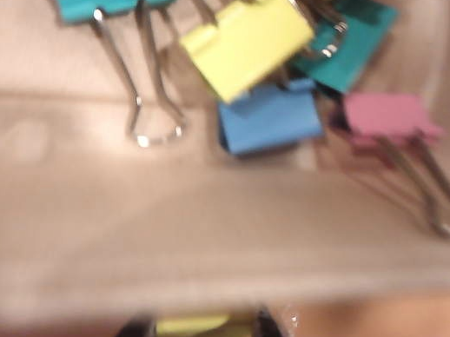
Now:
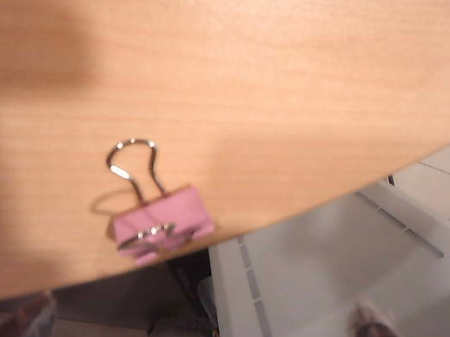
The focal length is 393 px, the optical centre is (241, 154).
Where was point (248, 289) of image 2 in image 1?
out of view
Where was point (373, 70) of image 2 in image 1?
out of view
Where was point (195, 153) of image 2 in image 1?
out of view
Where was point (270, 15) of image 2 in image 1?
out of view
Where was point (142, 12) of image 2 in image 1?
out of view
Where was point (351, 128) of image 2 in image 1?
out of view
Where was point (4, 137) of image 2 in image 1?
out of view
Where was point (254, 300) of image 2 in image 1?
out of view
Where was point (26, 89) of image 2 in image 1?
out of view
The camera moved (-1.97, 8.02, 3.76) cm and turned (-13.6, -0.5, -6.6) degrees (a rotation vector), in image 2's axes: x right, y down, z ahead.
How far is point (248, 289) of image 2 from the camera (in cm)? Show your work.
In image 1: out of view, so can't triangulate
Depth ≈ 51.8 cm
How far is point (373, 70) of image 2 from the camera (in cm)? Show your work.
In image 1: out of view, so can't triangulate
Depth ≈ 11.6 cm
